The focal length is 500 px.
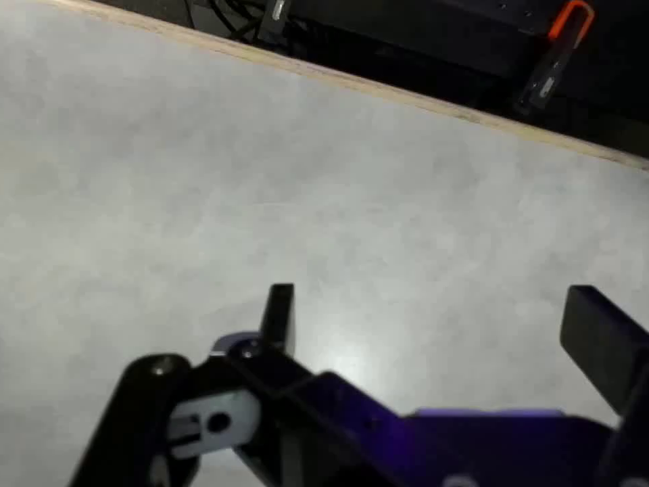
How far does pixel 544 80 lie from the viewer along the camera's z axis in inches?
16.67

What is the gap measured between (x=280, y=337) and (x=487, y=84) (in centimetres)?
43.2

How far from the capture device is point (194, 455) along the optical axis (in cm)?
11.3

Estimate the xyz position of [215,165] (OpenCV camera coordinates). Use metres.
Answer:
(-0.092, -0.066, 0.424)

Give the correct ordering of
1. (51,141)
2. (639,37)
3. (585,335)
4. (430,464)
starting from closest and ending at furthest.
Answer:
1. (430,464)
2. (585,335)
3. (51,141)
4. (639,37)

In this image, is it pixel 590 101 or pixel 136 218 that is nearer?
pixel 136 218

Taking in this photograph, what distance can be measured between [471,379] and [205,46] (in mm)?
392

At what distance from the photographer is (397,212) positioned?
0.449 metres

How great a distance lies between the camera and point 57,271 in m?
0.425

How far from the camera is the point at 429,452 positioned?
0.074m

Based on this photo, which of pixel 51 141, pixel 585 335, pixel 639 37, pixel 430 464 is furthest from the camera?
pixel 639 37

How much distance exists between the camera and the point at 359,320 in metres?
0.464

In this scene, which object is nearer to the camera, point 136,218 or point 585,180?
point 136,218

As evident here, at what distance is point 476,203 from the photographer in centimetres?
45.6

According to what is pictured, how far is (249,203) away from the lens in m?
0.433

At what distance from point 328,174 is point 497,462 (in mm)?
369

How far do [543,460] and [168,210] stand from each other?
0.388m

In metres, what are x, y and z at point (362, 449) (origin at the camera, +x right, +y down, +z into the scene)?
(0.006, 0.033, 0.078)

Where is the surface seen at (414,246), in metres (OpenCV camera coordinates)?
(0.083, 0.003, 0.457)

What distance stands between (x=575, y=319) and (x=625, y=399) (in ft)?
0.099

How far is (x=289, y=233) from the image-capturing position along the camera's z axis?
44.1cm

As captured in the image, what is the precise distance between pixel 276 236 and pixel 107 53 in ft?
0.648

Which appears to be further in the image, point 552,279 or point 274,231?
point 552,279
